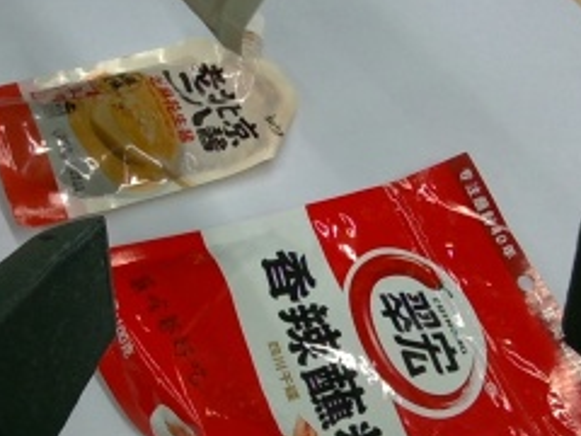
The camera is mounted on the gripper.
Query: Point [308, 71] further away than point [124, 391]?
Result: Yep.
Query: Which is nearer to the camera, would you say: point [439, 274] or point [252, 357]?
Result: Point [252, 357].
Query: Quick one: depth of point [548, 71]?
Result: 37.4 centimetres.
